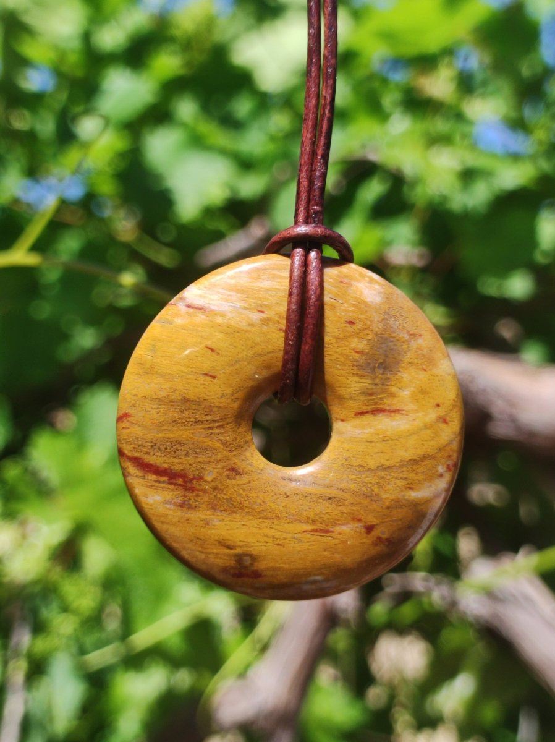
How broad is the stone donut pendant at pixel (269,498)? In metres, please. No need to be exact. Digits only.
0.04

